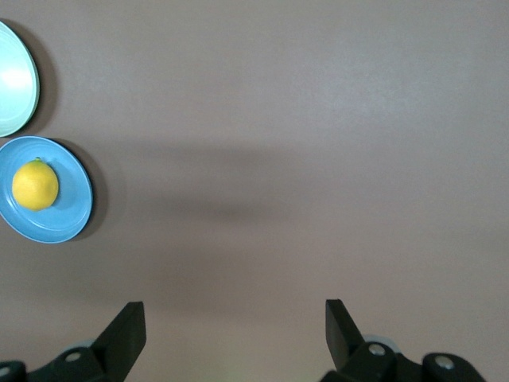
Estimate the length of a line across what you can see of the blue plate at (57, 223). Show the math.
Actual size ≈ 19.5 cm
Edges: (46, 138), (46, 242)
Size in pixels = 242 - 138 = 104 px
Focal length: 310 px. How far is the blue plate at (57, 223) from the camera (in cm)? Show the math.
Depth = focal length × actual size / size in pixels = 310 × 19.5 / 104 = 58.1 cm
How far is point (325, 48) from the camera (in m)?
0.453
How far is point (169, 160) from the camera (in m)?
0.526
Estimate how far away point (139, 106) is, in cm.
51.2
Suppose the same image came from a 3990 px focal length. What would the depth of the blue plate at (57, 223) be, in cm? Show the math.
Depth = focal length × actual size / size in pixels = 3990 × 19.5 / 104 = 748.1 cm
